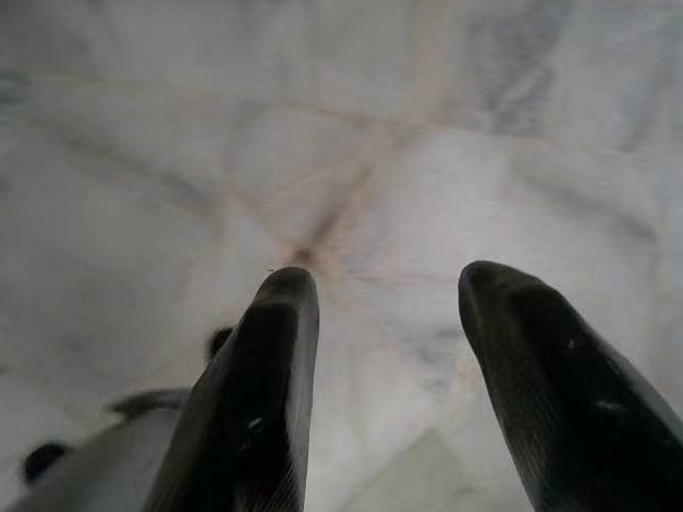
Verify: the point at column 658, row 83 has smaller depth from the camera than the point at column 338, row 461.
No.
For this image, determine the depth of the point at column 60, row 113. [centimeters] Use a full sentence.
The depth of the point at column 60, row 113 is 81.0 centimetres.
How far off is the point at column 471, row 10 from whoever took this picture? [centimeters] Use a full sentence.
The camera's distance to the point at column 471, row 10 comes out to 78.3 centimetres.
Which is closer to where the photo was taken from, the point at column 389, row 247 or the point at column 660, row 153? Use a full sentence.
Out of the point at column 389, row 247 and the point at column 660, row 153, closest to the camera is the point at column 389, row 247.
From the point at column 471, row 10, how far is the point at column 60, row 113? [centimeters] Use a full sentence.
The point at column 471, row 10 and the point at column 60, row 113 are 78.7 centimetres apart.
For this image, determine the depth of the point at column 57, row 128. [centimeters] Use a full sentence.
In this image, the depth of the point at column 57, row 128 is roughly 80.8 centimetres.
